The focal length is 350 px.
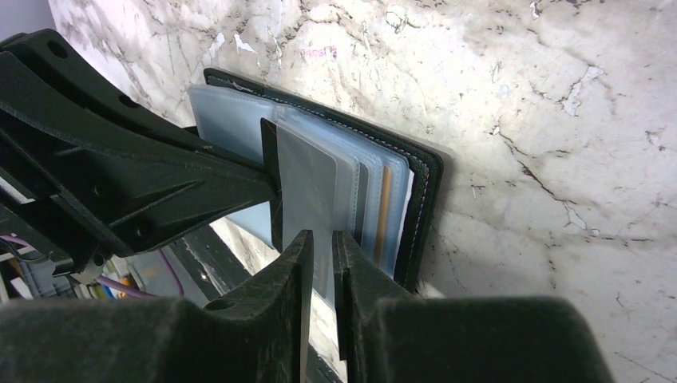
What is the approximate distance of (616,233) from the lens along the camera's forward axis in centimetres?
8.8

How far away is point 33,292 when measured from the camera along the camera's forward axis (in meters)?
1.968

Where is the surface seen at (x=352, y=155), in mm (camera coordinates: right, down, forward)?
(4, -15, 131)

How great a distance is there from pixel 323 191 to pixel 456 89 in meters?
0.070

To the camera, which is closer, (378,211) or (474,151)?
(474,151)

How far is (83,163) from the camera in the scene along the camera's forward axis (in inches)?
5.94

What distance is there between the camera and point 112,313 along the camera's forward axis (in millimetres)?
33

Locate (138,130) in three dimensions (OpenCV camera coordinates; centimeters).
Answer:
(-9.5, -3.0, 16.1)

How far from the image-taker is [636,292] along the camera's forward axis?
8.9 centimetres

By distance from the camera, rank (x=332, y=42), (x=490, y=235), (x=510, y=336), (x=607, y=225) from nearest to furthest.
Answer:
(x=510, y=336) < (x=607, y=225) < (x=490, y=235) < (x=332, y=42)

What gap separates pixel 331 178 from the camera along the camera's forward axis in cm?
14.3

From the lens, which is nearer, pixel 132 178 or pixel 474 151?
pixel 474 151

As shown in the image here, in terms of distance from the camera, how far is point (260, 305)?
0.072 meters

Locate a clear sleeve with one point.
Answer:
(307, 183)

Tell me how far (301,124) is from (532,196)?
9.3cm

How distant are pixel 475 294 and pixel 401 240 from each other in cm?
3.3

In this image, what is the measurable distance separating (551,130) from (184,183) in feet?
0.495

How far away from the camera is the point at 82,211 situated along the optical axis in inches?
6.15
